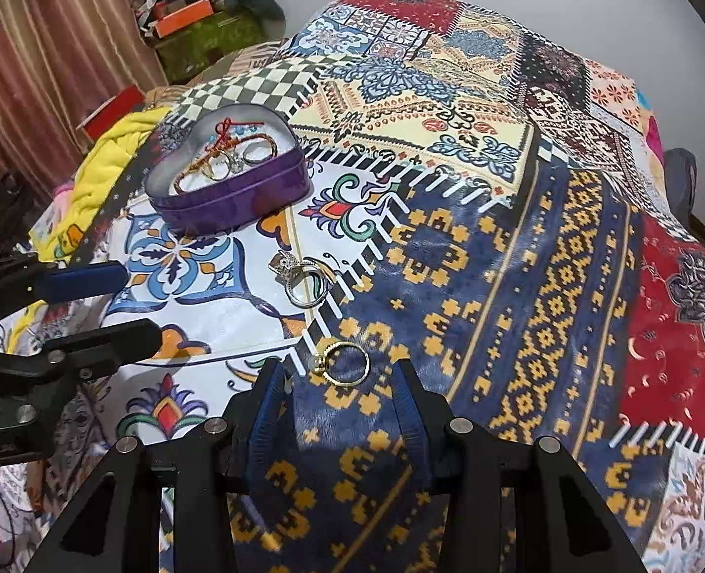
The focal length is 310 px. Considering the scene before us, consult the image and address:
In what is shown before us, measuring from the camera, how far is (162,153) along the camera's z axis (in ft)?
0.742

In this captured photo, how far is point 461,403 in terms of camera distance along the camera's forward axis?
0.116 metres

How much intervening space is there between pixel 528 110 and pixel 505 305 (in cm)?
38.5

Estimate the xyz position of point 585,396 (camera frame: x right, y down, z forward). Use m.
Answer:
(0.115, 0.052, 0.110)

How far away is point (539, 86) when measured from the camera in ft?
1.164

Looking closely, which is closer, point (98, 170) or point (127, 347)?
point (127, 347)

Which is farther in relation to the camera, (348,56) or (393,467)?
(348,56)

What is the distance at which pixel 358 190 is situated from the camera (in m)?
0.176

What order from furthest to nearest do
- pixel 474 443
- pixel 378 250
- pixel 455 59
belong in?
pixel 455 59 → pixel 378 250 → pixel 474 443

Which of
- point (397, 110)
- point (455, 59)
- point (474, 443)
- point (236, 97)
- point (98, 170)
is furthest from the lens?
point (455, 59)

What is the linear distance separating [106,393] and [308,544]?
115 mm

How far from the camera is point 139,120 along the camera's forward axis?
0.365m

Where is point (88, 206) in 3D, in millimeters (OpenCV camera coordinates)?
(-399, -127, 325)

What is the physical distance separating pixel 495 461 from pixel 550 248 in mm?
120

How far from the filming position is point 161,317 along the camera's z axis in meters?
0.136

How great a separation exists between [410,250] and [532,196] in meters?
0.078

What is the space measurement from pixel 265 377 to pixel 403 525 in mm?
81

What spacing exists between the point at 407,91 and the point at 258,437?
0.227m

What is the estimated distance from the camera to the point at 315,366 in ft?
0.419

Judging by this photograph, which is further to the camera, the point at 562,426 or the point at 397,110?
the point at 397,110

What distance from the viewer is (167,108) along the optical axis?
15.57 inches

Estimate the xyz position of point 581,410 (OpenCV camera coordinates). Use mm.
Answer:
(111, 58, 107)

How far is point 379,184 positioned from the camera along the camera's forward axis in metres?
0.170
